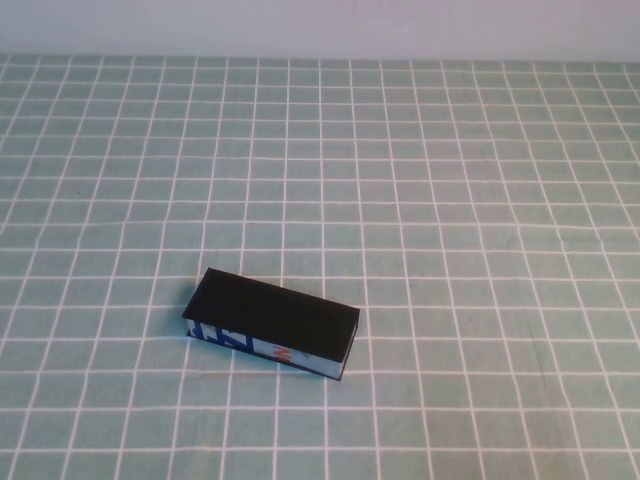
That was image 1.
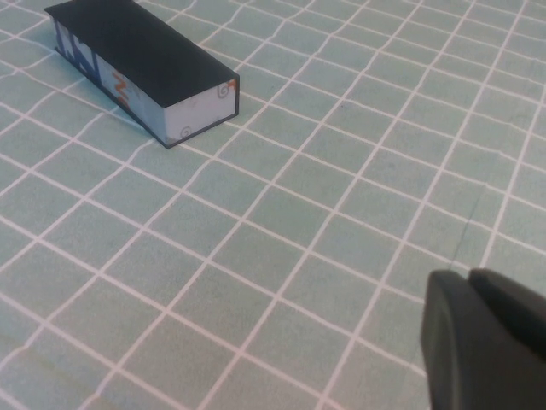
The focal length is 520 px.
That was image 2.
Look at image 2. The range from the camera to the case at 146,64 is 15.5 in.
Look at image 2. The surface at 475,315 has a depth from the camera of 3.7 in.
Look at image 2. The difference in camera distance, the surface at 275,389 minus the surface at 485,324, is 6.9 in.
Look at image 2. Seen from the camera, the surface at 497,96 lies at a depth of 18.2 in.
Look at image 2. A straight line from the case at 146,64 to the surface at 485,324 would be 14.0 in long.
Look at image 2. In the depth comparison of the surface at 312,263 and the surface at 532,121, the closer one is the surface at 312,263.
